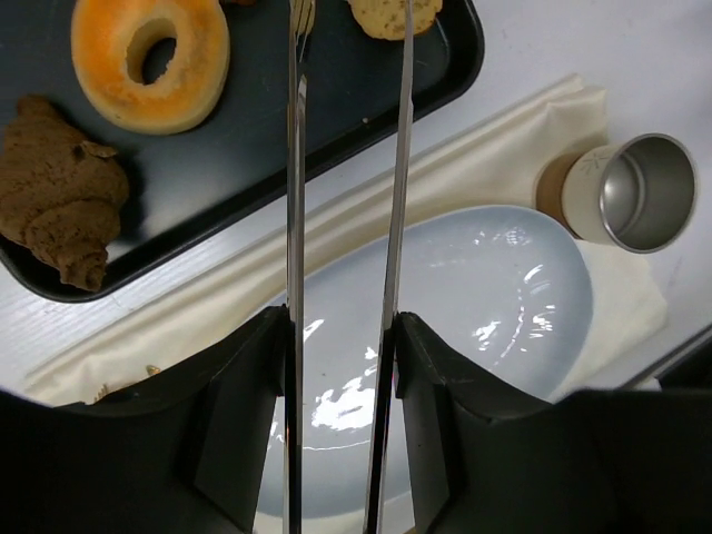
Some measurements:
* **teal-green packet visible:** No.
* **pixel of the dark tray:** (267, 134)
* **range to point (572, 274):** 342 millimeters.
